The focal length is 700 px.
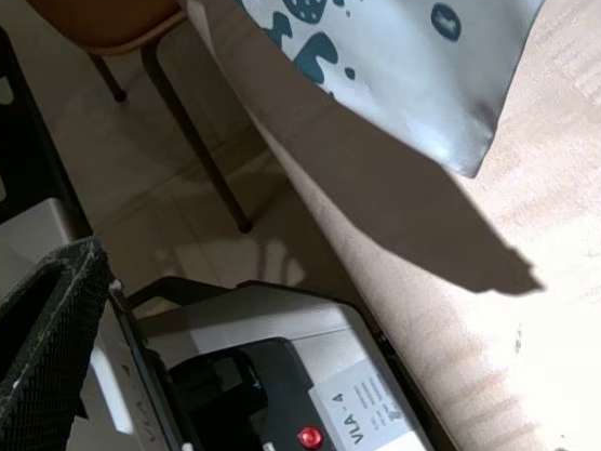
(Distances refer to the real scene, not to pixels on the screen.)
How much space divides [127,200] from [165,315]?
505 millimetres

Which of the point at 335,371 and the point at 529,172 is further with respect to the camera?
the point at 335,371

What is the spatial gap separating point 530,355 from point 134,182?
1221 mm

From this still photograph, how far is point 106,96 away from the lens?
4.991 ft

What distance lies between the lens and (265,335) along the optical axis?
2.945ft

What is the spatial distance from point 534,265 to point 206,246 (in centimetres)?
104.8

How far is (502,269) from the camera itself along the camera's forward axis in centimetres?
30.1

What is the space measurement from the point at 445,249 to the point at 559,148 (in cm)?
6.9

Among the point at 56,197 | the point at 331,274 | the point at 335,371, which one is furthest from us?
the point at 331,274

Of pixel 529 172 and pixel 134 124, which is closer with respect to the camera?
pixel 529 172

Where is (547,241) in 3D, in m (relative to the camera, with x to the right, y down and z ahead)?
(0.107, 0.007, 0.301)

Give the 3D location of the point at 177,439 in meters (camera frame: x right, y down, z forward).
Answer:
(-0.090, 0.155, 0.489)

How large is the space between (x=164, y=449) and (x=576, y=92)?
341 mm

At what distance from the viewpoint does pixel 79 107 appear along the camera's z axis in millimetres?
1536

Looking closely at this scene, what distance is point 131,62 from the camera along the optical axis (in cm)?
153.5

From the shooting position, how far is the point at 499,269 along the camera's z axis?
0.302m

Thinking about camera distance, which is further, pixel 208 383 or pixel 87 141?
pixel 87 141

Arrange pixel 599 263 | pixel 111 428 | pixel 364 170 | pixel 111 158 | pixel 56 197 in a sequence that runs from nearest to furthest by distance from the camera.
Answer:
pixel 599 263 < pixel 364 170 < pixel 111 428 < pixel 56 197 < pixel 111 158

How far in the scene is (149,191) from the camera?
139.5 centimetres

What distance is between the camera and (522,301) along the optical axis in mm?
294

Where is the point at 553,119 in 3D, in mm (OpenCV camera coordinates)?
(116, -49, 322)

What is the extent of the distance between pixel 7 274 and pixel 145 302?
25.30 inches

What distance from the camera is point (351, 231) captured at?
0.333m
